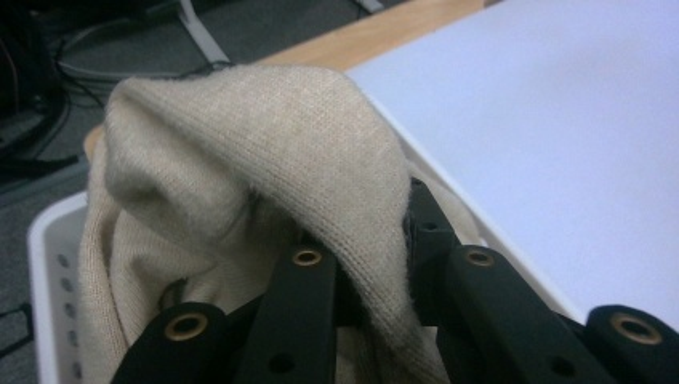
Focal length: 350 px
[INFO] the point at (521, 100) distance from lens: 35.6 centimeters
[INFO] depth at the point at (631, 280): 24.8 centimeters
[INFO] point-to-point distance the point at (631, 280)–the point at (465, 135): 17.0 centimeters
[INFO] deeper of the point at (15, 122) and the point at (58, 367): the point at (15, 122)
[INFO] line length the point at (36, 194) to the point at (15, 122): 31.1 centimeters
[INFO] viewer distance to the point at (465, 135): 32.9 centimeters
